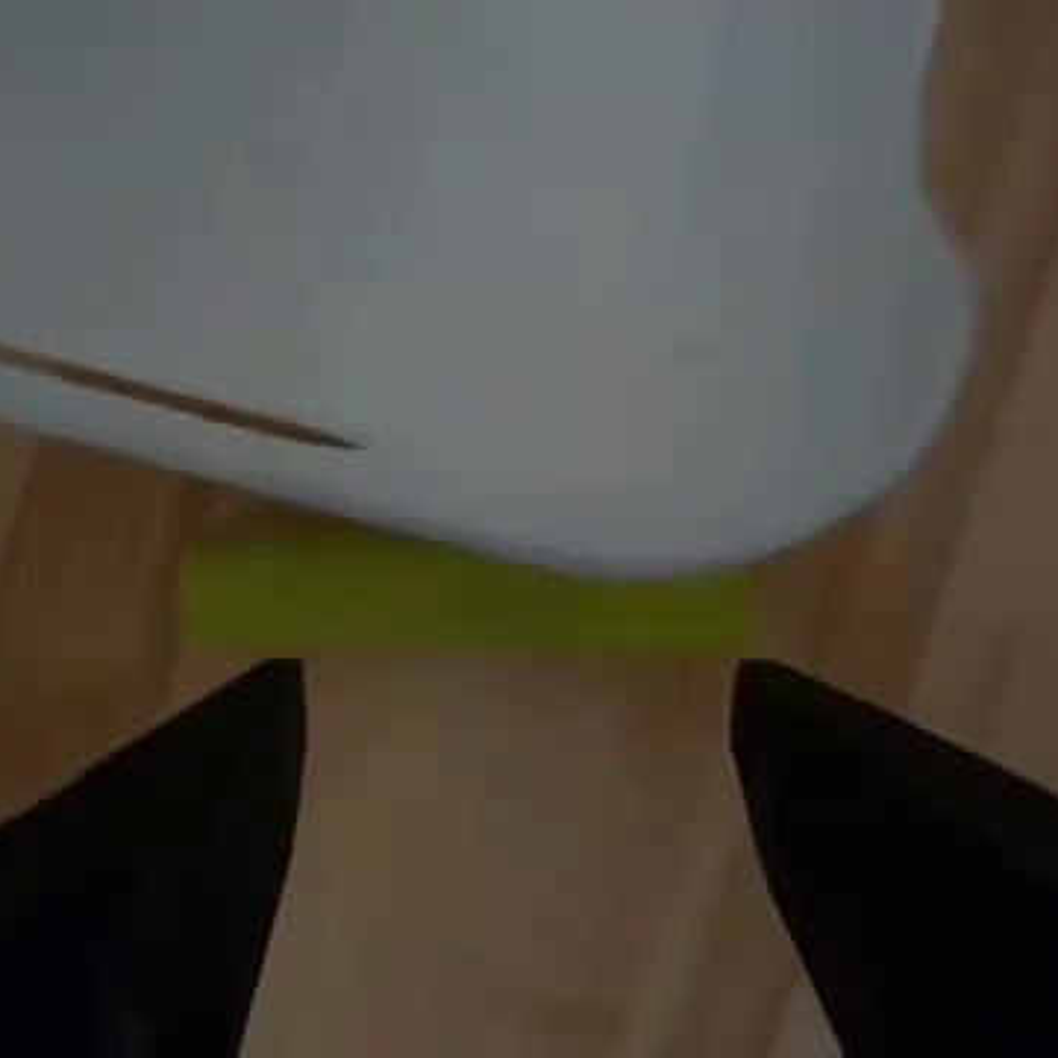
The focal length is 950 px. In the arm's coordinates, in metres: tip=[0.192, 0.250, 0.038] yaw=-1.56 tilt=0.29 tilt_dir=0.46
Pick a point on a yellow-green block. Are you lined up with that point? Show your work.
Yellow-green block: pixel (468, 601)
Where the gripper would land: (542, 651)
Error right in the image ≈ -0.011 m
Error up in the image ≈ 0.007 m
Image right, in the arm's axes = (cos(yaw), sin(yaw)) = (cos(-1.56), sin(-1.56)) = (0.011, -1.000)
Image up, in the arm's axes = (-sin(yaw), cos(yaw)) = (1.000, 0.011)
Move = error right × image right + error up × image up = -0.011 × (0.011, -1.000) + 0.007 × (1.000, 0.011) = (0.007, 0.011) m
Goal = tip + move = (0.192, 0.250) + (0.007, 0.011) = (0.199, 0.261) m
Distance to move = √(0.007² + 0.011²) = 0.013 m
Lined up (within 0.02 m)? 0.013 < 0.02, so yes
